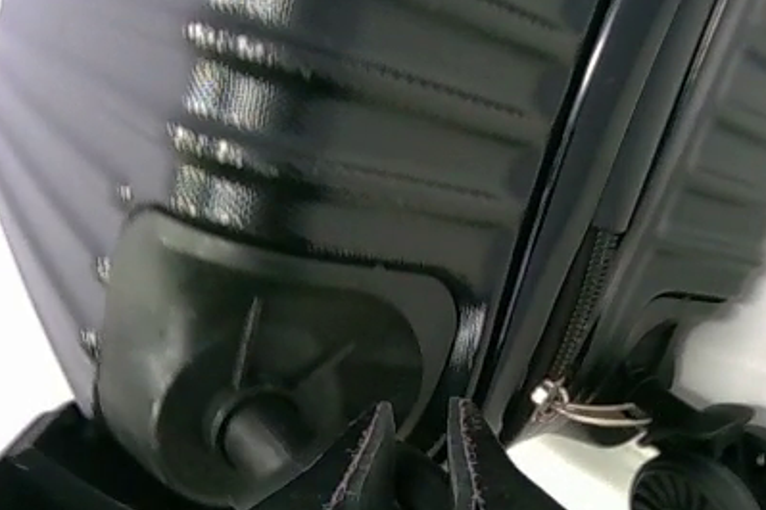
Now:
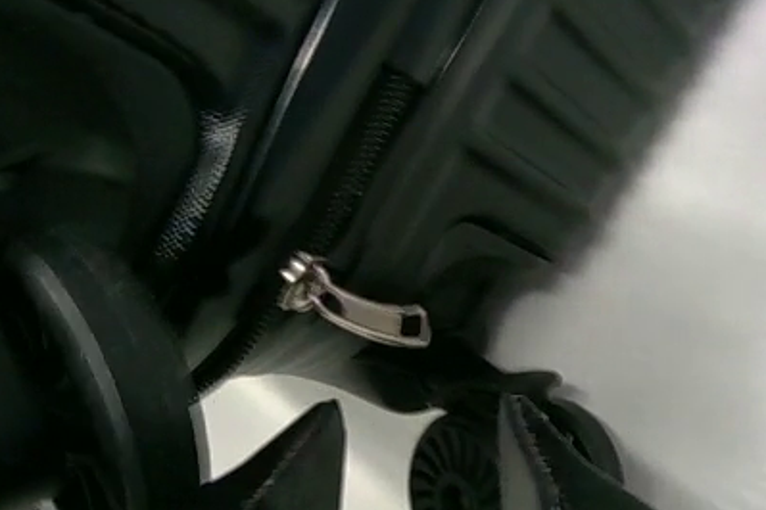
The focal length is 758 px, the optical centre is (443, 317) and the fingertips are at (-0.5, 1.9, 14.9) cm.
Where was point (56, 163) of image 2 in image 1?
[367, 357]
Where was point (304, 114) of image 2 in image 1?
[530, 288]
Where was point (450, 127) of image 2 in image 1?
[641, 244]
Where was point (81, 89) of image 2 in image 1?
[375, 316]
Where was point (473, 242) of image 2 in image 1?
[663, 310]
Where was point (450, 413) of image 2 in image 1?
[659, 455]
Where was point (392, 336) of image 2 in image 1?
[614, 420]
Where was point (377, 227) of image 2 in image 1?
[594, 336]
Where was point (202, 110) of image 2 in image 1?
[460, 300]
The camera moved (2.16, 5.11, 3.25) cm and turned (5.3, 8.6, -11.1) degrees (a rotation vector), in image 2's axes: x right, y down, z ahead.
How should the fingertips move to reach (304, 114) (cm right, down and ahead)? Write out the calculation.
In image 1: (530, 288)
Lens distortion: small
Corrected for the turn = (530, 288) rotated by (-5.3, -8.6, 11.1) degrees = (414, 364)
Disparity in y = 364 − 114 = 250 px
Pixels from centre = 364 − 317 = 47 px
Depth = (focal length × move down − pixels from centre × move ahead) ÷ disparity = (758 × 5.11 − 47 × 3.25) ÷ 250 = (3873.38 − 152.75) ÷ 250 = 3720.63 ÷ 250 = 14.9 cm
Right of the camera = (x − centre x) × depth ÷ focal length = (304 − 443) × 14.9 ÷ 758 = -2.7 cm
Down from the camera = (y − centre y) × depth ÷ focal length = (114 − 317) × 14.9 ÷ 758 = -4.0 cm
Offset = (right, down, depth) − fingertips = (-2.7, -4.0, 14.9) − (-0.5, 1.9, 14.9) = (-2.2, -5.9, 0.0) cm
Between the fingers? no
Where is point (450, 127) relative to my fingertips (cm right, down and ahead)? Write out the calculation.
In image 1: (641, 244)
Lens distortion: small
Corrected for the turn = (641, 244) rotated by (-5.3, -8.6, 11.1) degrees = (527, 343)
Disparity in y = 343 − 127 = 216 px
Pixels from centre = 343 − 317 = 26 px
Depth = (focal length × move down − pixels from centre × move ahead) ÷ disparity = (758 × 5.11 − 26 × 3.25) ÷ 216 = (3873.38 − 84.5) ÷ 216 = 3788.88 ÷ 216 = 17.5 cm
Right of the camera = (x − centre x) × depth ÷ focal length = (450 − 443) × 17.5 ÷ 758 = 0.2 cm
Down from the camera = (y − centre y) × depth ÷ focal length = (127 − 317) × 17.5 ÷ 758 = -4.4 cm
Offset = (right, down, depth) − fingertips = (0.2, -4.4, 17.5) − (-0.5, 1.9, 14.9) = (0.7, -6.3, 2.6) cm
Between the fingers? no
